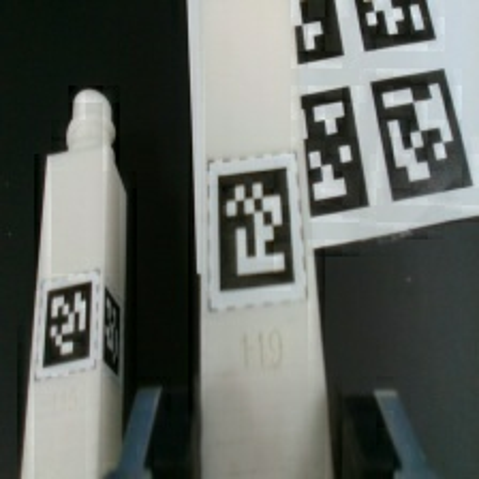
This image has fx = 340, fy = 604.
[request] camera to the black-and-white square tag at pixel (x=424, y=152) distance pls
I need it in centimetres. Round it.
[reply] 20 centimetres
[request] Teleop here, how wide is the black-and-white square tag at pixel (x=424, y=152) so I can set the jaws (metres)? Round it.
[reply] 0.05 metres
